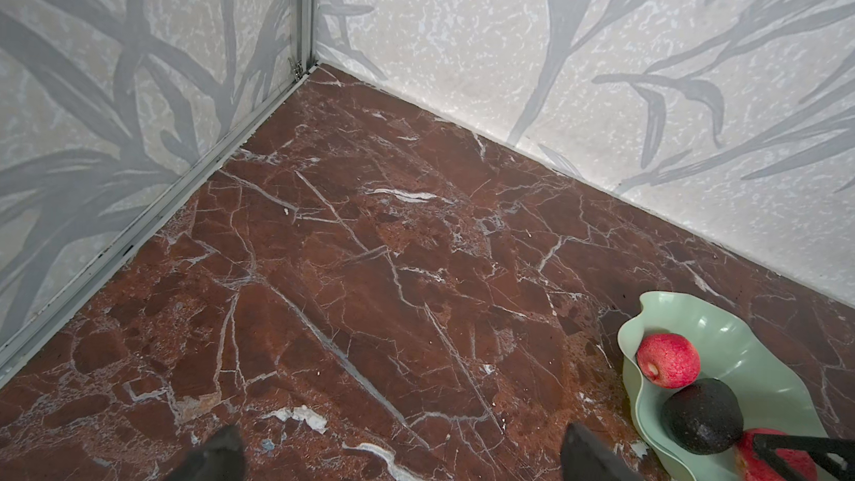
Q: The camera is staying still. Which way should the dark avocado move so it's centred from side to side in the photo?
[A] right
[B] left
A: B
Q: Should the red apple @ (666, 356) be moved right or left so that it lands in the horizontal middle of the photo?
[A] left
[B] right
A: A
